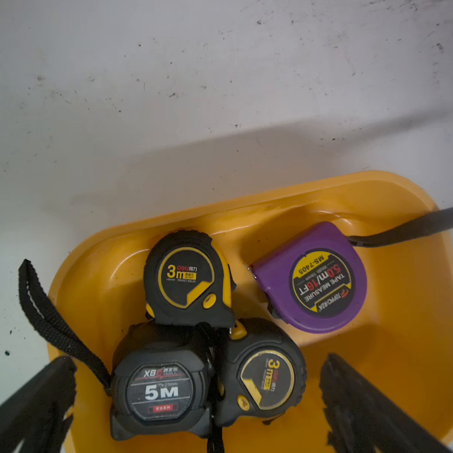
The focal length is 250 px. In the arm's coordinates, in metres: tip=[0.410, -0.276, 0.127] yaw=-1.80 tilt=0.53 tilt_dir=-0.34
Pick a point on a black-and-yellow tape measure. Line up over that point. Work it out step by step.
Black-and-yellow tape measure: pixel (188, 280)
Going straight down, the gripper lands at: (191, 312)
Error right in the image ≈ -0.001 m
Error up in the image ≈ 0.019 m
Image right, in the arm's axes = (cos(yaw), sin(yaw)) = (cos(-1.80), sin(-1.80)) = (-0.227, -0.974)
Image up, in the arm's axes = (-sin(yaw), cos(yaw)) = (0.974, -0.227)
Move = error right · image right + error up · image up = -0.001 · (-0.227, -0.974) + 0.019 · (0.974, -0.227) = (0.019, -0.003) m
New position = tip + move = (0.410, -0.276) + (0.019, -0.003) = (0.429, -0.279) m
Length of the move = √(0.019² + (-0.003)²) = 0.019 m
Lined up already (within 0.02 m)? 0.019 < 0.02, so yes
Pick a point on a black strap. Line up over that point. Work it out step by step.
Black strap: pixel (435, 222)
Going straight down, the gripper lands at: (191, 312)
Error right in the image ≈ 0.144 m
Error up in the image ≈ 0.054 m
Image right, in the arm's axes = (cos(yaw), sin(yaw)) = (cos(-1.80), sin(-1.80)) = (-0.227, -0.974)
Image up, in the arm's axes = (-sin(yaw), cos(yaw)) = (0.974, -0.227)
Move = error right · image right + error up · image up = 0.144 · (-0.227, -0.974) + 0.054 · (0.974, -0.227) = (0.020, -0.153) m
New position = tip + move = (0.410, -0.276) + (0.020, -0.153) = (0.430, -0.429) m
Length of the move = √(0.020² + (-0.153)²) = 0.154 m
Lined up already (within 0.02 m)? 0.154 ≥ 0.02, so no
